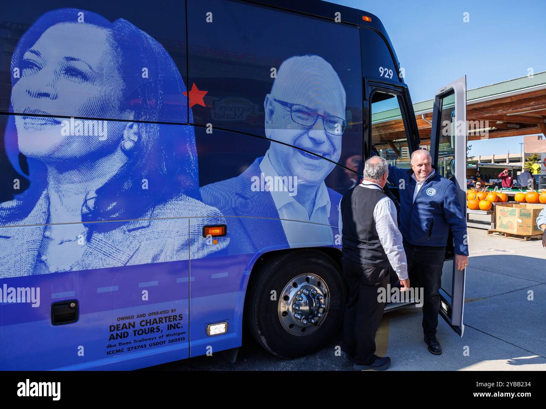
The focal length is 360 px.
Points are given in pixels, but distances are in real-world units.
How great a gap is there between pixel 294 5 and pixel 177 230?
8.12 feet

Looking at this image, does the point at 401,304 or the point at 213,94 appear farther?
the point at 401,304

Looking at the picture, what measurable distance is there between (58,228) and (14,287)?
0.48 meters

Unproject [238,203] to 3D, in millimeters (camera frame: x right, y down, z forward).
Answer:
(-305, -5, 3208)

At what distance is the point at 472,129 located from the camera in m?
17.3

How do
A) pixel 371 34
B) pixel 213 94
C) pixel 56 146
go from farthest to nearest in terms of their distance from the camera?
pixel 371 34 > pixel 213 94 > pixel 56 146

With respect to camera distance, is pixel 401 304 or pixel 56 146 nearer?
pixel 56 146

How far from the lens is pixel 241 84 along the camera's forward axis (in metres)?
3.24

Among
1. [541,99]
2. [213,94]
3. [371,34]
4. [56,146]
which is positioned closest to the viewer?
[56,146]

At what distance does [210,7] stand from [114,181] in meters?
1.74

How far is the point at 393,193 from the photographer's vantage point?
4.57 metres

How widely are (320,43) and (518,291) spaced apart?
5094 millimetres

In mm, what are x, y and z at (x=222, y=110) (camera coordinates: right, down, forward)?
(-440, -825, 3158)

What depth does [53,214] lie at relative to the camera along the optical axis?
259 cm

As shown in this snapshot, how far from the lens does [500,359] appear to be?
3.68 metres

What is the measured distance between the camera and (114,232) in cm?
277

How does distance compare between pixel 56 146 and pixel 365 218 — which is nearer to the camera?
pixel 56 146

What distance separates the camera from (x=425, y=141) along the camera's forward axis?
14.2 metres

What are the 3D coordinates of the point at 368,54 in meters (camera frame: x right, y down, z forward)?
(1.07, -1.67, 4.00)

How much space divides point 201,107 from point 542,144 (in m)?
93.7

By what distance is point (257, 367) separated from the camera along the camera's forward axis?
3.59 meters

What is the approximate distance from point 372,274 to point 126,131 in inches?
95.4
